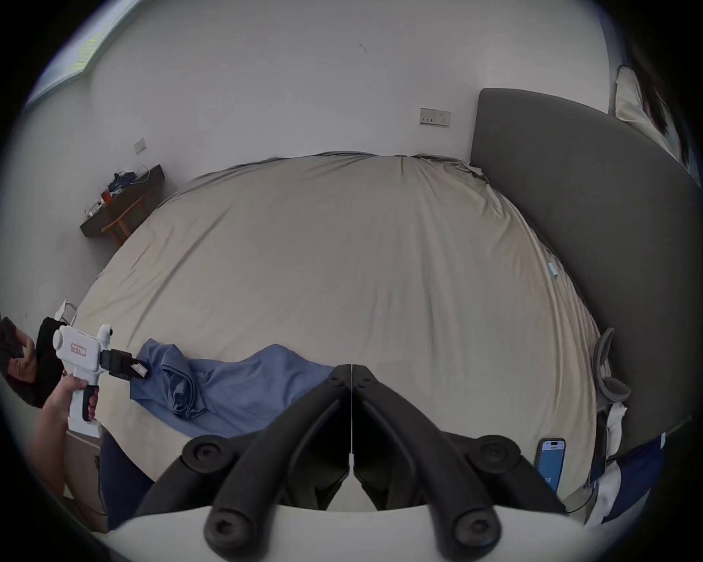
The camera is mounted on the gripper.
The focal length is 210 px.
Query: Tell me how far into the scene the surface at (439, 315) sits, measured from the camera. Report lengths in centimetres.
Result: Around 36.9cm.
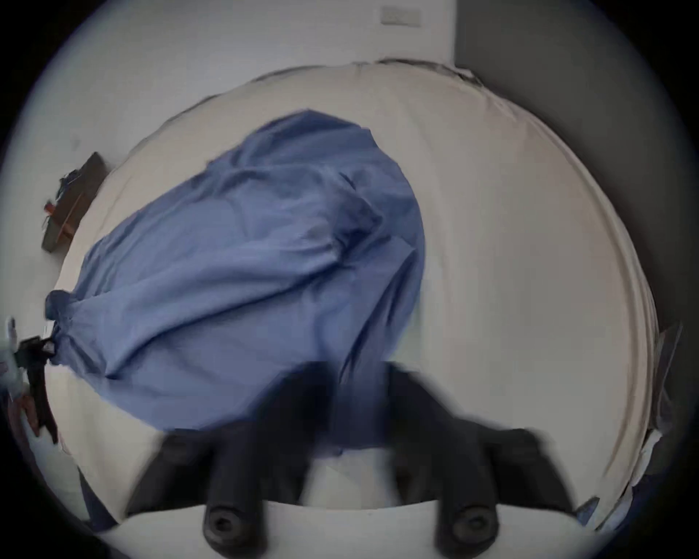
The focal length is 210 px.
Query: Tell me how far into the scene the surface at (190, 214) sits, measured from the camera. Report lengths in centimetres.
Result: Around 17.6cm.
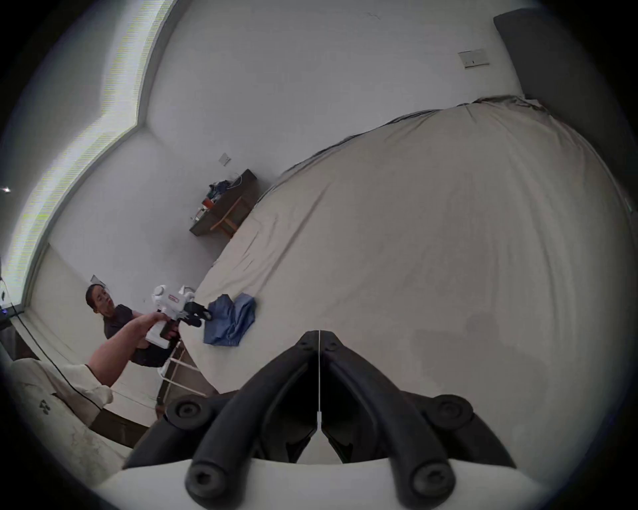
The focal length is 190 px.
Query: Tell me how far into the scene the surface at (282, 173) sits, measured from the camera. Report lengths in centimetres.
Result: Around 158.2cm.
